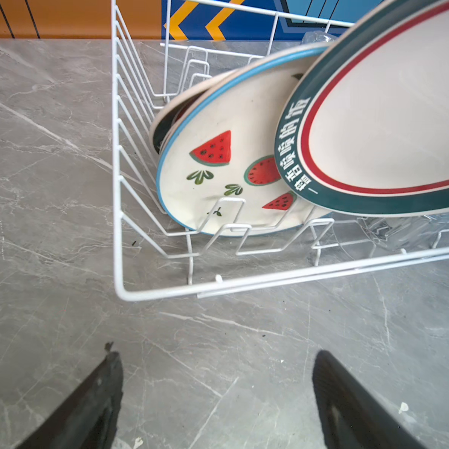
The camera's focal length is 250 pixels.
Query: Estimate from the photo: is the blue-rimmed plate located at 218,157 within 0.3 m of the gripper's fingertips in a straight line?
A) Yes
B) No
Result: A
Query: Ignoring left and right, is the blue-rimmed plate located at 218,157 up or down from the rack located at 200,245 in the picture?
A) down
B) up
Result: B
Query: Is the rack located at 200,245 located left or right of the gripper in the camera view?
A) left
B) right
Result: A
Query: In terms of distance from the camera, is the rack located at 200,245 closer or farther than the blue-rimmed plate located at 218,157?
A) closer
B) farther
Result: B
